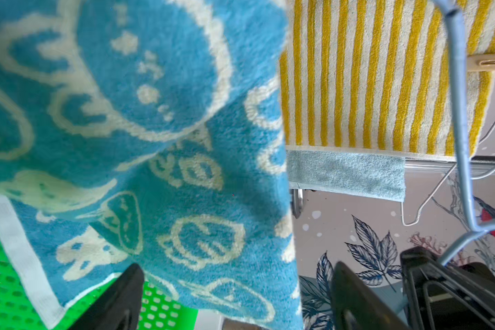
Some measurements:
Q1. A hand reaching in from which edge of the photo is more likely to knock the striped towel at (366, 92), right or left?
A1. right

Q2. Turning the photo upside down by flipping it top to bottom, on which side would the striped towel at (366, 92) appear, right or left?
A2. right

